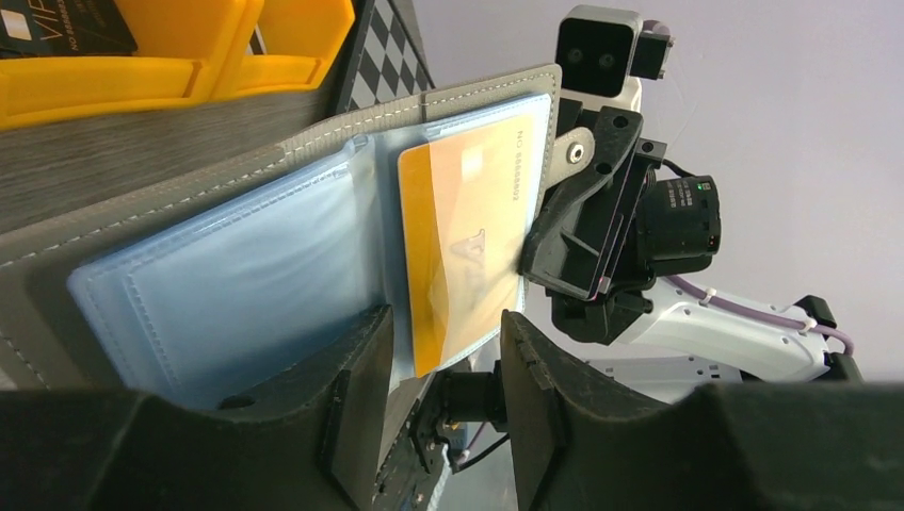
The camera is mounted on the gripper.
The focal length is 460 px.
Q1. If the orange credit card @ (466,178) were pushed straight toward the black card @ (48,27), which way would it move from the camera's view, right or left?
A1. left

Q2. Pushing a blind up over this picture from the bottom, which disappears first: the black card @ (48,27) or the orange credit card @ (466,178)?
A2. the orange credit card

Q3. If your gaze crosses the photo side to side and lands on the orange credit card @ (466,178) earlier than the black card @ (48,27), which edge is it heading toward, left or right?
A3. left

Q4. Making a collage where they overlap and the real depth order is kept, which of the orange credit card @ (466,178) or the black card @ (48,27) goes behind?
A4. the black card

